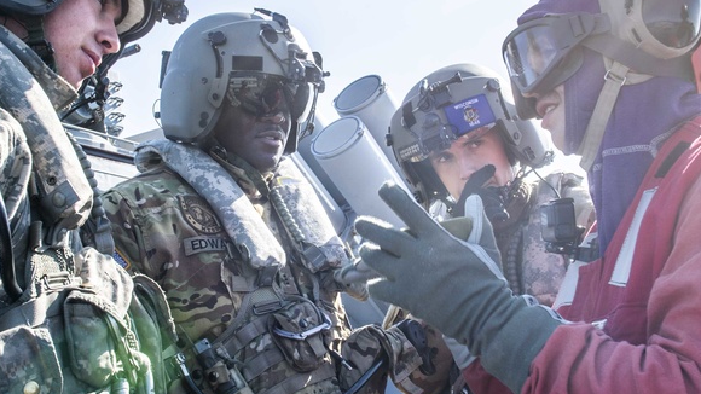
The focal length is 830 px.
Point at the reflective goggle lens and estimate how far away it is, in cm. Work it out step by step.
Position in the image: (546, 47)
Edge pixels: (509, 74), (603, 15)
Apparent size = sqrt((603 - 509)**2 + (74 - 15)**2) = 111 px
Physical size ~ 13.9 cm
Distance = focal length * physical size / apparent size = 830 * 13.9 / 111 = 103.9 cm
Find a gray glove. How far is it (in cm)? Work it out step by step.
Position in the image: (456, 287)
Edge pixels: (359, 219), (533, 357)
Apparent size = sqrt((533 - 359)**2 + (357 - 219)**2) = 222 px
Physical size ~ 23.1 cm
Distance = focal length * physical size / apparent size = 830 * 23.1 / 222 = 86.4 cm
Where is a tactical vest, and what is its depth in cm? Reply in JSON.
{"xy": [258, 386], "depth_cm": 128.4}
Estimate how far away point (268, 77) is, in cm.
162.0
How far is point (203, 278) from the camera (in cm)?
136.1
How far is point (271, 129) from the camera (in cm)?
163.5
